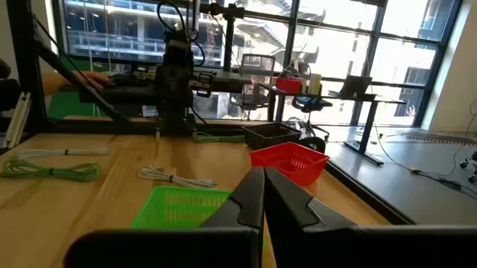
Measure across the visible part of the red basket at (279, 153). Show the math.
True size ≈ 13.5 cm
Opposite edges: (261, 148), (320, 173)
Size in pixels = √((320 − 261)² + (173 − 148)²) = 64 px
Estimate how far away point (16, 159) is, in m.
0.485
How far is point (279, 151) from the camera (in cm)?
57.5
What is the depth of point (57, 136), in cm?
62.4
